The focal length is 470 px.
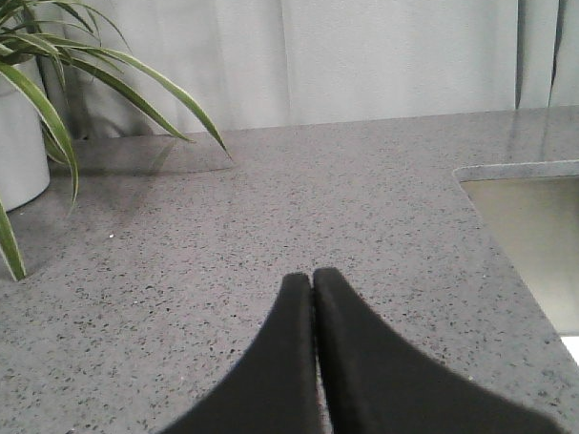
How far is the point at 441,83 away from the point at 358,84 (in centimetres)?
10.0

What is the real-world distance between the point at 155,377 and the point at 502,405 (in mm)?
205

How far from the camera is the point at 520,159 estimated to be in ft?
1.50

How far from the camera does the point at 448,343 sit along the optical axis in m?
0.25

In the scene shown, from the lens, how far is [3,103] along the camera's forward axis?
1.338 feet

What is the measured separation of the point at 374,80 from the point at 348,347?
53.8 centimetres

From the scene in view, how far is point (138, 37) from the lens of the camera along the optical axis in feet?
1.89

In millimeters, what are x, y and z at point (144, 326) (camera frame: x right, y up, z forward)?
(-84, -64, 273)

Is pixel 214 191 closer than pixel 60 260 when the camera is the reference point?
No

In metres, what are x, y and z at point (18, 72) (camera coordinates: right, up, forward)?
(-0.202, 0.108, 0.341)

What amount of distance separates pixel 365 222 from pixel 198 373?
7.12 inches

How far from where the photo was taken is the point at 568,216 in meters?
0.44

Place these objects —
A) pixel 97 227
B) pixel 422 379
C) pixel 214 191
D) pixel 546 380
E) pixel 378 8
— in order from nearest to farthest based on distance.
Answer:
pixel 422 379 → pixel 546 380 → pixel 97 227 → pixel 214 191 → pixel 378 8

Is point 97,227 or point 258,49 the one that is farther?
point 258,49

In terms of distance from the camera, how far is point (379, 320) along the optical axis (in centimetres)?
9.4

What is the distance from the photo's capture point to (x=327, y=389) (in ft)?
0.35

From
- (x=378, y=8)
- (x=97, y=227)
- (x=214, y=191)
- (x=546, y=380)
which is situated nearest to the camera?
(x=546, y=380)

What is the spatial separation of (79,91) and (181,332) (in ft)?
1.53

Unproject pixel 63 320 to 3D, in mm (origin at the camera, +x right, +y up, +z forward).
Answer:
(-136, -62, 282)

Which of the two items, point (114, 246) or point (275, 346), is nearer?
point (275, 346)

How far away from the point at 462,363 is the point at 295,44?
43.8 centimetres

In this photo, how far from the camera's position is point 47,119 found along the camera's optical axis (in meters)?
0.33

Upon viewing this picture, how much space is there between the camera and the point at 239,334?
0.863 ft
